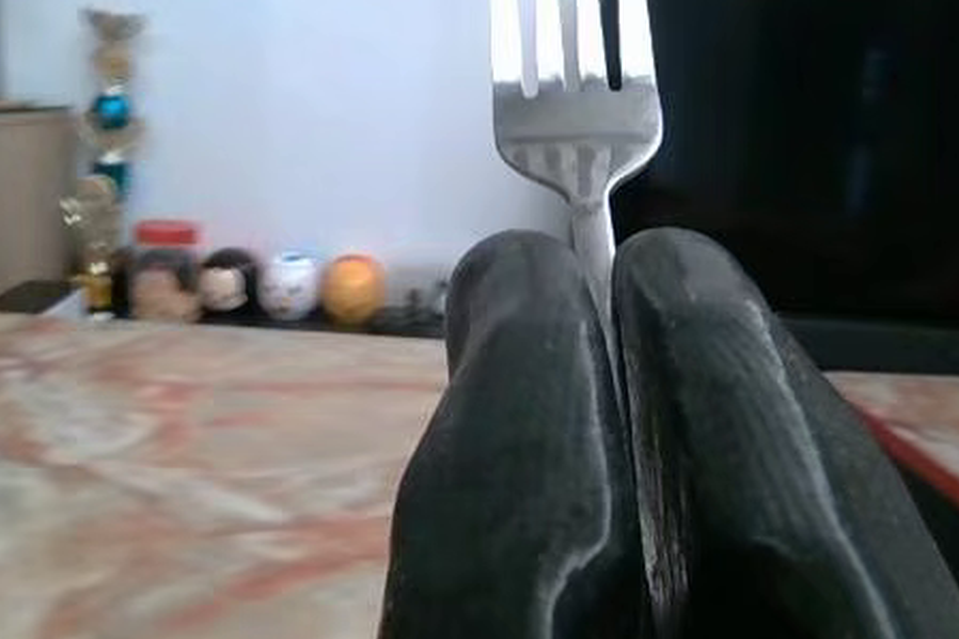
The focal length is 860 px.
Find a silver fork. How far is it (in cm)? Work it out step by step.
Pixel: (575, 137)
Edges: (495, 97), (657, 91)
Size in the image = √((657 - 495)² + (97 - 91)²) = 162 px
Real size ≈ 2.4 cm
Depth = focal length · real size / size in the image = 860 · 2.4 / 162 = 12.7 cm
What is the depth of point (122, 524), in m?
0.465
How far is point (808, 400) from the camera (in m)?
0.065
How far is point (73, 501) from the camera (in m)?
0.486
